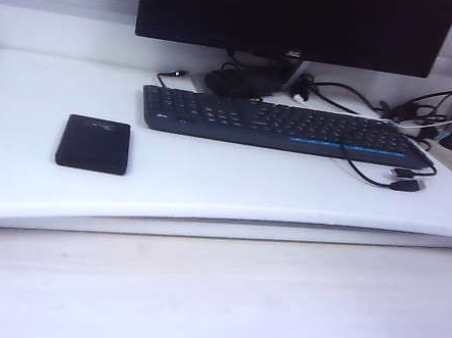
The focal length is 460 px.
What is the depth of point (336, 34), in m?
0.780
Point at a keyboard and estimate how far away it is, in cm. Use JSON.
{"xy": [265, 125], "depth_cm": 68.3}
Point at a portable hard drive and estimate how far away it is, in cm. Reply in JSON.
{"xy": [94, 143], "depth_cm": 55.4}
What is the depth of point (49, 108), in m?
0.630
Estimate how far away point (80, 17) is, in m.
0.795
